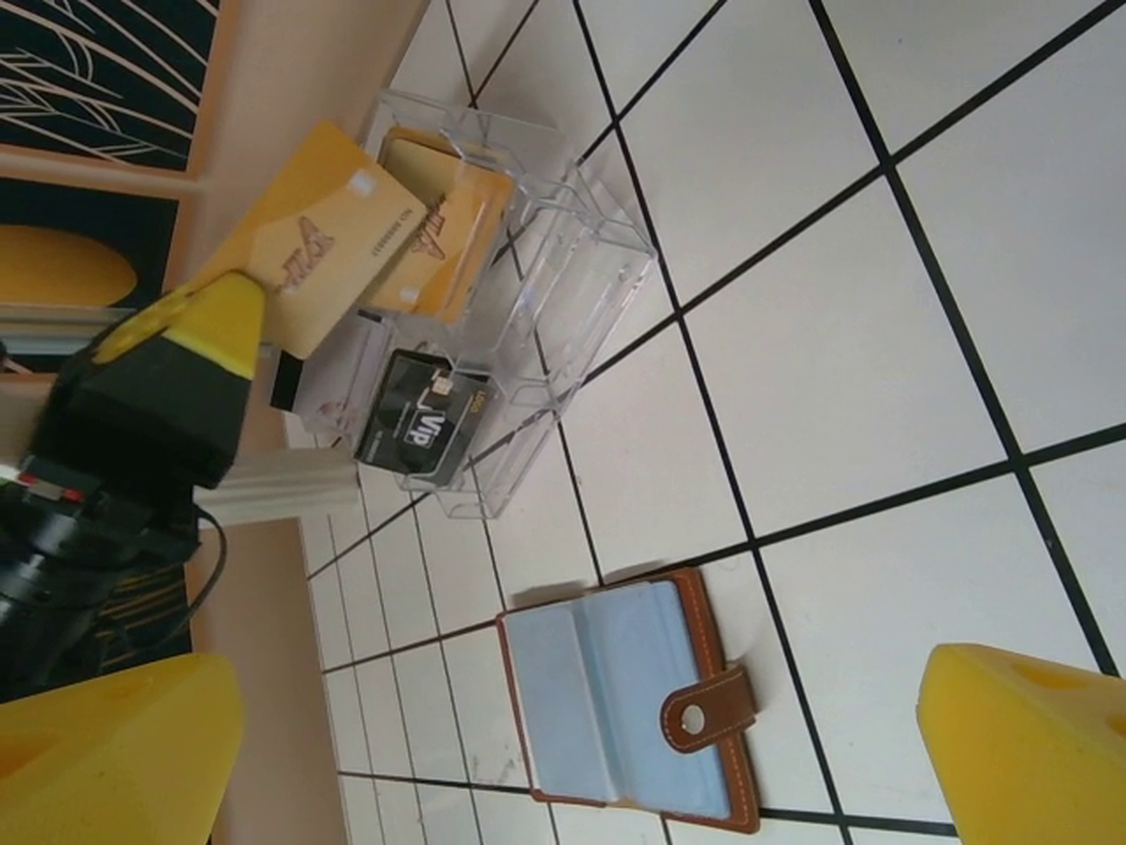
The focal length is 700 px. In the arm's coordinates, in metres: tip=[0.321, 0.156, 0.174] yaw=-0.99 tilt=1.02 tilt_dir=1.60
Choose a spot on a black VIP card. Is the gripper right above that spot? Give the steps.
Black VIP card: at (424, 421)
Going straight down, the gripper lands at: (1061, 549)
Offset right in the image ~ -0.281 m
Offset up in the image ~ 0.042 m
Image right, in the arm's axes = (cos(yaw), sin(yaw)) = (cos(-0.99), sin(-0.99)) = (0.549, -0.836)
Image up, in the arm's axes = (-sin(yaw), cos(yaw)) = (0.836, 0.549)
Move = offset right * image right + offset up * image up = -0.281 * (0.549, -0.836) + 0.042 * (0.836, 0.549) = (-0.119, 0.258) m
New position = tip + move = (0.321, 0.156) + (-0.119, 0.258) = (0.202, 0.414) m
Distance to move = sqrt((-0.119)**2 + 0.258**2) = 0.284 m
Lined up (within 0.02 m)? 0.284 >= 0.02, so no
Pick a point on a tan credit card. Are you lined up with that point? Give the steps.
Tan credit card: at (335, 215)
Going straight down, the gripper lands at: (1061, 549)
Offset right in the image ~ -0.202 m
Offset up in the image ~ 0.123 m
Image right, in the arm's axes = (cos(yaw), sin(yaw)) = (cos(-0.99), sin(-0.99)) = (0.549, -0.836)
Image up, in the arm's axes = (-sin(yaw), cos(yaw)) = (0.836, 0.549)
Move = offset right * image right + offset up * image up = -0.202 * (0.549, -0.836) + 0.123 * (0.836, 0.549) = (-0.008, 0.236) m
New position = tip + move = (0.321, 0.156) + (-0.008, 0.236) = (0.313, 0.392) m
Distance to move = sqrt((-0.008)**2 + 0.236**2) = 0.236 m
Lined up (within 0.02 m)? 0.236 >= 0.02, so no
